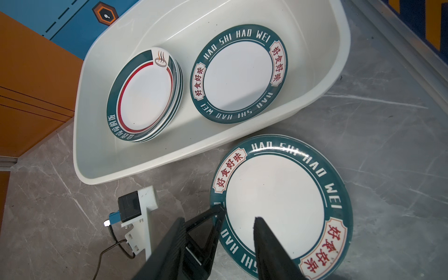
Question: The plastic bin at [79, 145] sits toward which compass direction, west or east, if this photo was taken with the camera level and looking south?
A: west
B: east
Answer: B

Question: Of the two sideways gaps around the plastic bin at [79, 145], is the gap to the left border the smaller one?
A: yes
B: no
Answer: A

